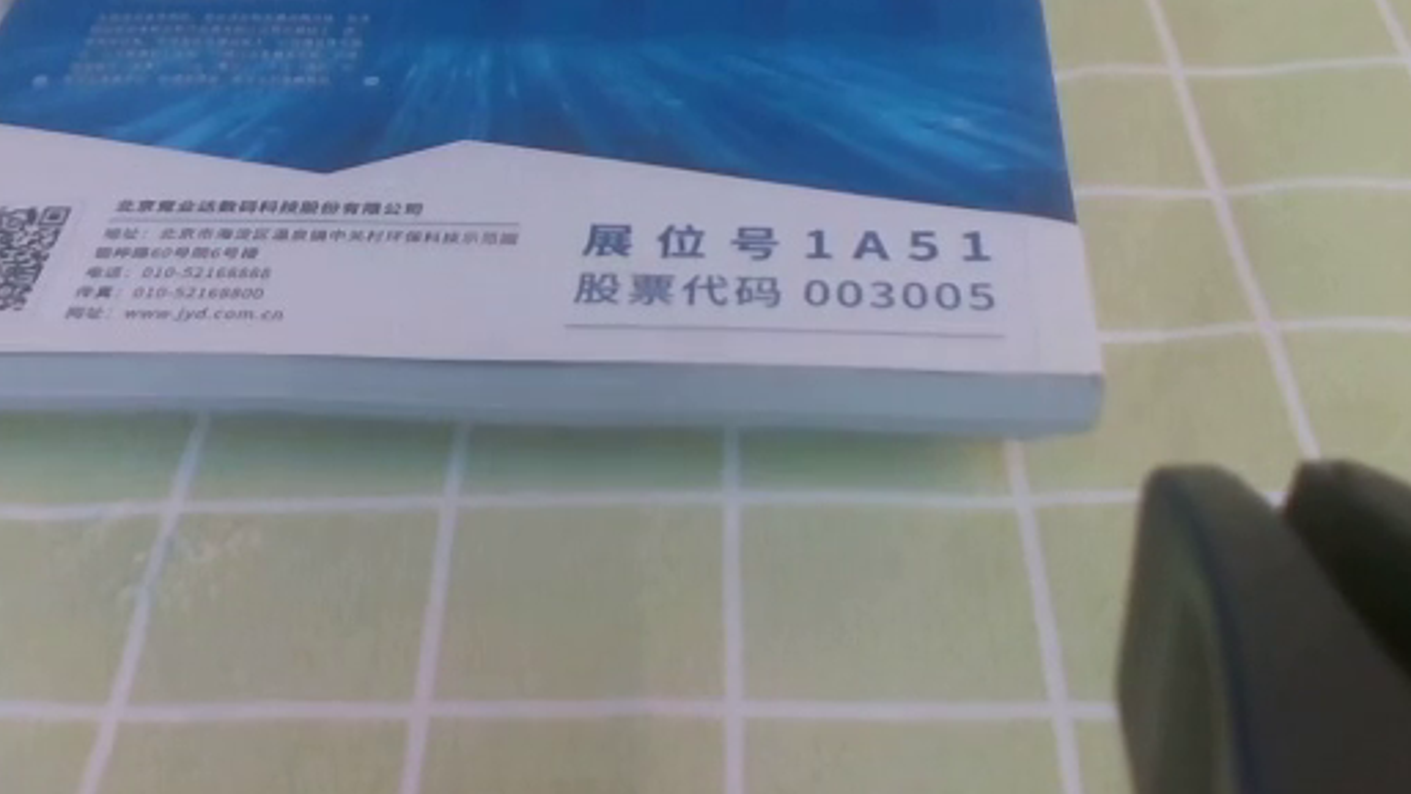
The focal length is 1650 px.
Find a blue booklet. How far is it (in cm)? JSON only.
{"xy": [525, 26], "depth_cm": 32.4}
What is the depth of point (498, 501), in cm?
27.7
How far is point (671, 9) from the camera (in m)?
0.33
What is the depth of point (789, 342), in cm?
26.0
